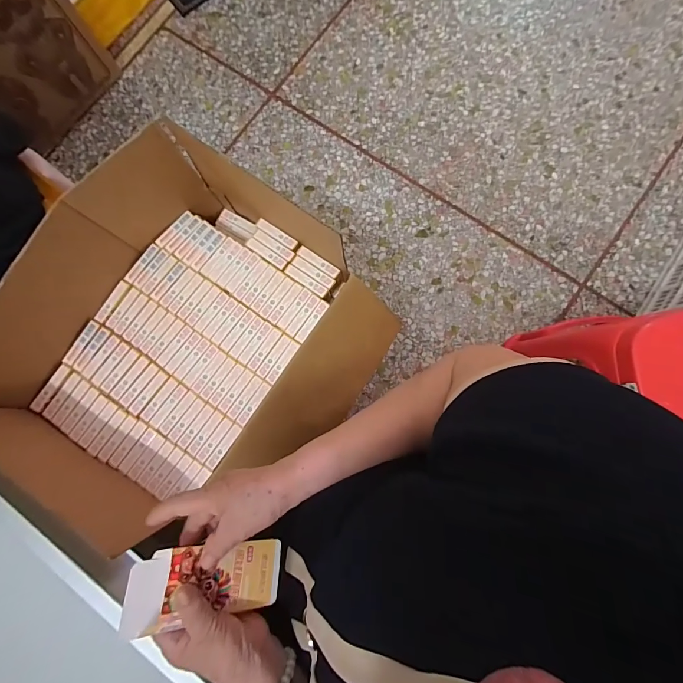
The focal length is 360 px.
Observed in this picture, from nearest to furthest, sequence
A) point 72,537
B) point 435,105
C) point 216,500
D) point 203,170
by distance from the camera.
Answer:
point 216,500, point 72,537, point 203,170, point 435,105

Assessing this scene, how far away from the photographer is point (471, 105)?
1.226 metres

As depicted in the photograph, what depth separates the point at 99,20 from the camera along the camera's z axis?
1.282 meters

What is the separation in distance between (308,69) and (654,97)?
1171 millimetres

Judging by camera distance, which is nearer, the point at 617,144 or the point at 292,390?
the point at 292,390

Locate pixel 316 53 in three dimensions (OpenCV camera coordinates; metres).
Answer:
(-0.090, -1.031, 1.298)

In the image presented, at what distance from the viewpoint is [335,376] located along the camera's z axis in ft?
2.398

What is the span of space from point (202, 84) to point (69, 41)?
393 mm

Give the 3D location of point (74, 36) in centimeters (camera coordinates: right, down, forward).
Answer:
(-83.9, -95.8, 113.6)

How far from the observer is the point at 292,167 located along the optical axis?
4.073 ft

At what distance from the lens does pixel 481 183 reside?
3.912ft

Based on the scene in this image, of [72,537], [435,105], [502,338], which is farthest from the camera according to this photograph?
[435,105]

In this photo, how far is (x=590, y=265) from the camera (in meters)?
1.133

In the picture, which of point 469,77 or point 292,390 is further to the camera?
point 469,77

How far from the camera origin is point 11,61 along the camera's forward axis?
1.064 meters

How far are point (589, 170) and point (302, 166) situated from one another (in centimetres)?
94.6

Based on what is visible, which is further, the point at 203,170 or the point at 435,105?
the point at 435,105

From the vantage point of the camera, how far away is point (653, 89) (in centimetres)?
119.9

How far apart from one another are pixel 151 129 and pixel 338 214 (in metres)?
0.723

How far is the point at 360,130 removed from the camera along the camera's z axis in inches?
49.21

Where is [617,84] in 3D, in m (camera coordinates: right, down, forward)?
(0.922, -0.859, 1.208)

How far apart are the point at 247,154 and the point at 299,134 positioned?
0.194m

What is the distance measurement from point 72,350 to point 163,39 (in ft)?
4.386
